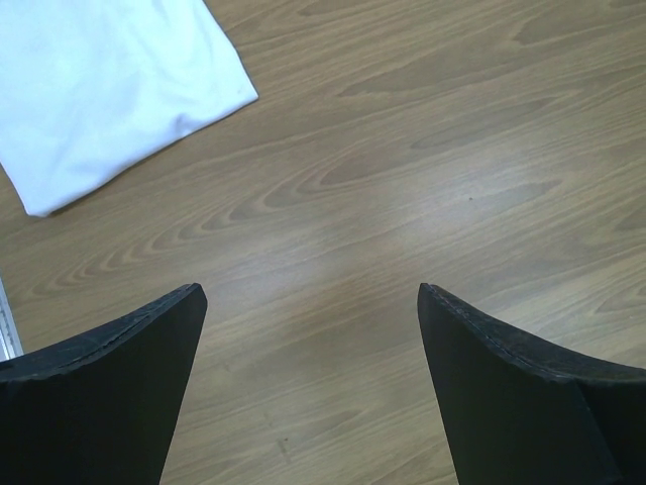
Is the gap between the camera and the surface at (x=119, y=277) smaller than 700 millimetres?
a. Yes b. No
a
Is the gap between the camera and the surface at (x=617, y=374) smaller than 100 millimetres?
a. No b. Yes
b
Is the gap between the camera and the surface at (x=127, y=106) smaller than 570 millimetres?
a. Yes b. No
a
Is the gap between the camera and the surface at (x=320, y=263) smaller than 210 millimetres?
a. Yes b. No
b
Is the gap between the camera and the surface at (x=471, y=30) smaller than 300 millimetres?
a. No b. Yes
a
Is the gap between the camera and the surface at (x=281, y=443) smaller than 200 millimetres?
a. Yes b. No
b
